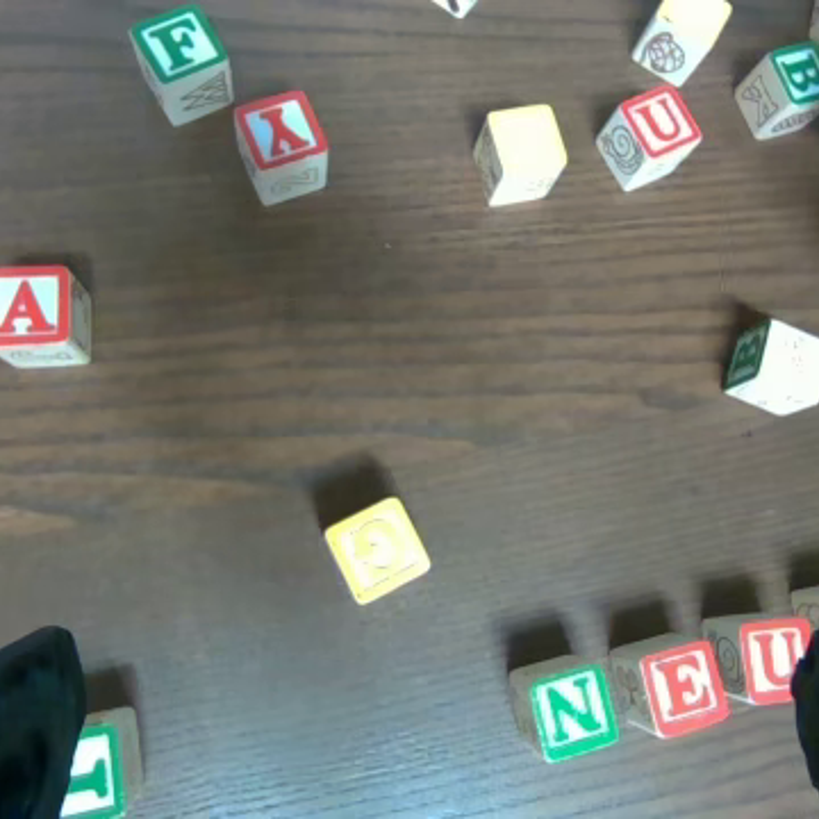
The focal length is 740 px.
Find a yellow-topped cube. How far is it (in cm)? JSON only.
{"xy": [522, 155], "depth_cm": 30.9}
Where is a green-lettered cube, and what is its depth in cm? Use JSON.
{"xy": [183, 58], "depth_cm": 29.4}
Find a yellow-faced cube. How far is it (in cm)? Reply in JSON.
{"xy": [378, 553], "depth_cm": 26.9}
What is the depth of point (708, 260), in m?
0.352
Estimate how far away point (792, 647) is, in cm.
28.9
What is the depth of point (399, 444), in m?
0.309
